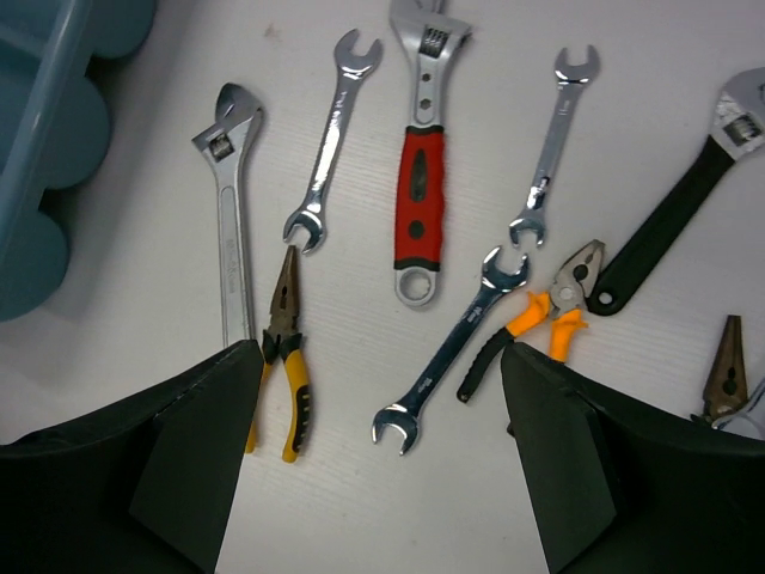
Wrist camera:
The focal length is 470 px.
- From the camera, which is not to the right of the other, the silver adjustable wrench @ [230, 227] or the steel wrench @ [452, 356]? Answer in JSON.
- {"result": "the silver adjustable wrench"}
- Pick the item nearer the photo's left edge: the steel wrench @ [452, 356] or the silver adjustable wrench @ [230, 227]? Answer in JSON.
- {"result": "the silver adjustable wrench"}
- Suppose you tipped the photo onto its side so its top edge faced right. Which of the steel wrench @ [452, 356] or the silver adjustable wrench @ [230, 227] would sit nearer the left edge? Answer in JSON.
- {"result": "the steel wrench"}
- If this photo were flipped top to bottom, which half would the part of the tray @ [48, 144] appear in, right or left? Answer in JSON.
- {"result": "left"}
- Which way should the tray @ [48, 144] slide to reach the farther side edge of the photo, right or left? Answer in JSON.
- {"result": "right"}
